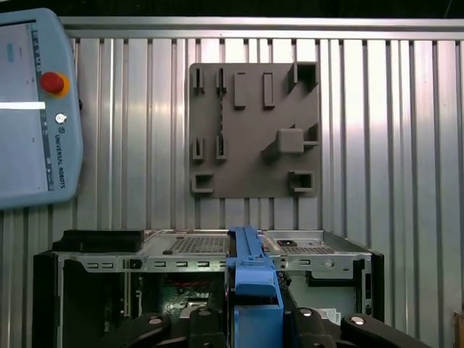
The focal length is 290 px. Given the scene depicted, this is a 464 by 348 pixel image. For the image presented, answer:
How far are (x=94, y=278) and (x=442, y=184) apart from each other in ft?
1.836

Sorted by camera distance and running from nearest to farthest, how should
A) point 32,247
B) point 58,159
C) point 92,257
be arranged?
point 92,257, point 58,159, point 32,247

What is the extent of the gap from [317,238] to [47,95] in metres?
0.466

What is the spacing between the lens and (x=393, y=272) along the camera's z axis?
0.463 m

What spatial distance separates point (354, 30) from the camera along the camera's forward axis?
47.7 cm

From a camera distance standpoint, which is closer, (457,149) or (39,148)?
(39,148)

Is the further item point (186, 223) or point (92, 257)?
point (186, 223)

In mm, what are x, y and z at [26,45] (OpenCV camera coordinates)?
(-309, -199, 427)

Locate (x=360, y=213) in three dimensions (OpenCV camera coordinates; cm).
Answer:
(21.0, 5.9, 46.6)

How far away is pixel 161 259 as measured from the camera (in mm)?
289

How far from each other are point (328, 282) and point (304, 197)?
182 mm

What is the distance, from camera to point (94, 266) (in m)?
0.287

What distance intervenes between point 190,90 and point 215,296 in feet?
1.272

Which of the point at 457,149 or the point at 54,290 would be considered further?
the point at 457,149

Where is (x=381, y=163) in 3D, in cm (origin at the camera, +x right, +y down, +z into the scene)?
(24.6, -2.3, 46.9)

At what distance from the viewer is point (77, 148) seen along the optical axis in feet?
1.382

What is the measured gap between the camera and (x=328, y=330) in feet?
0.348

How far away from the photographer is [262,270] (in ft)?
0.440

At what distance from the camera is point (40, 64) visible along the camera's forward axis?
425mm

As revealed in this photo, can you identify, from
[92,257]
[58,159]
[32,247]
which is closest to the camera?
[92,257]

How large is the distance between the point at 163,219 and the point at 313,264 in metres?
0.254

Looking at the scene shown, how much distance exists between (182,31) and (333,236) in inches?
15.84

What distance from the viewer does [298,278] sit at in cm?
30.6
